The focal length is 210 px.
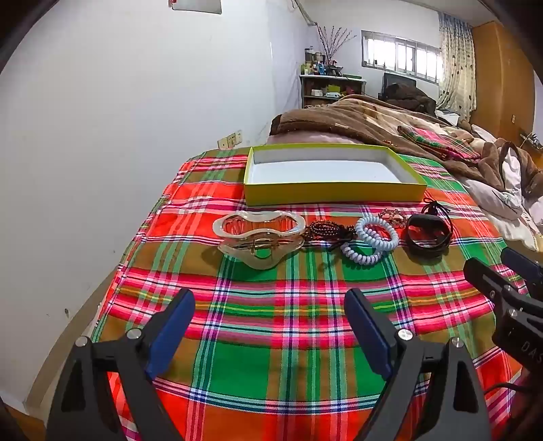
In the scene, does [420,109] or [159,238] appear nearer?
[159,238]

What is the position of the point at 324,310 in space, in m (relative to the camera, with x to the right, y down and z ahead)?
(0.047, 0.065, 0.163)

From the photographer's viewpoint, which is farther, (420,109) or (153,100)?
(420,109)

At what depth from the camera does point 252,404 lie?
0.108m

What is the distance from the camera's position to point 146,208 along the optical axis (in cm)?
85.9

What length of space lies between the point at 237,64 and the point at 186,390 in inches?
61.11

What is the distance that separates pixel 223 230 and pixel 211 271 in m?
0.043

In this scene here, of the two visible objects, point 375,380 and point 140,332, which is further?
point 375,380

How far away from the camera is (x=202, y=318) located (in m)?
0.163

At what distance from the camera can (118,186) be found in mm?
691

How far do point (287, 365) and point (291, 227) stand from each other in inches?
5.06

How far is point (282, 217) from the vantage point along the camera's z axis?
0.212 metres

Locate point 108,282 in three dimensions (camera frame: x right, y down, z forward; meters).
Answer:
(-0.724, 0.224, 0.724)

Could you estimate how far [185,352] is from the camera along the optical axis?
13.8cm

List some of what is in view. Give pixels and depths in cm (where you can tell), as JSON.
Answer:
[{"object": "empty yellow box", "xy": [334, 192], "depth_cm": 26.2}, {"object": "black cord", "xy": [436, 206]}, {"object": "black strap band", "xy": [427, 236]}, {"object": "plaid cloth", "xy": [271, 340], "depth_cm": 14.7}]

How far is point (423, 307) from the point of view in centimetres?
14.7

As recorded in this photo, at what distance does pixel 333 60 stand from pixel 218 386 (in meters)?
2.938

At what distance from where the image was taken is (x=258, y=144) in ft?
5.171
